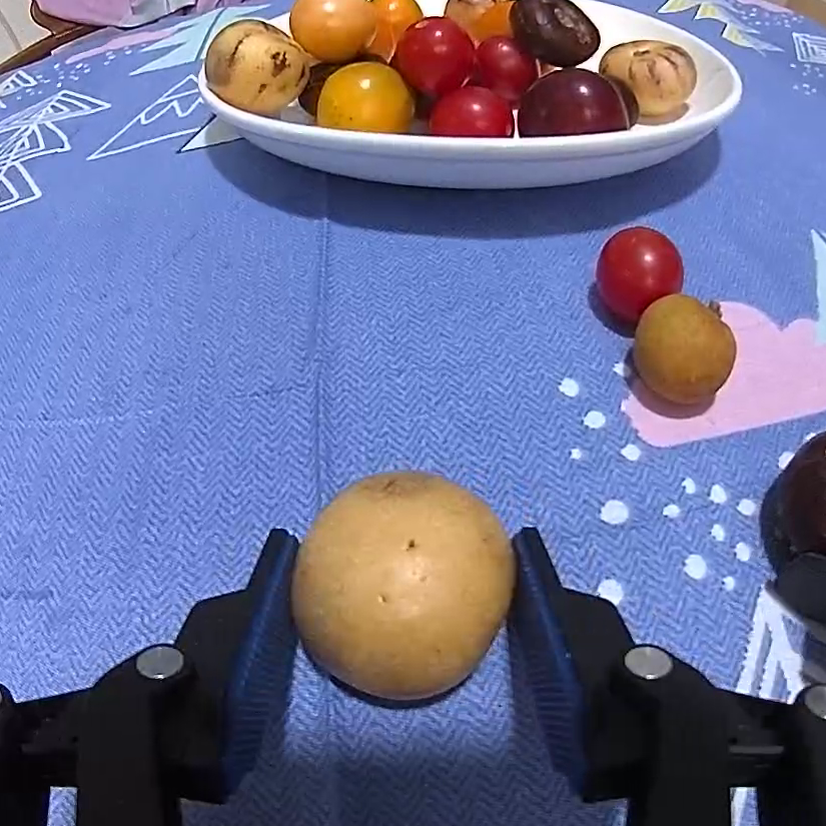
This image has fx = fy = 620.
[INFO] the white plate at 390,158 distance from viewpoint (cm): 18.7
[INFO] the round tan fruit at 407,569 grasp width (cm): 3.8
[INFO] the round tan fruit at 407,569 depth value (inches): 3.9
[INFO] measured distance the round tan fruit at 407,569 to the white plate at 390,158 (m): 0.136
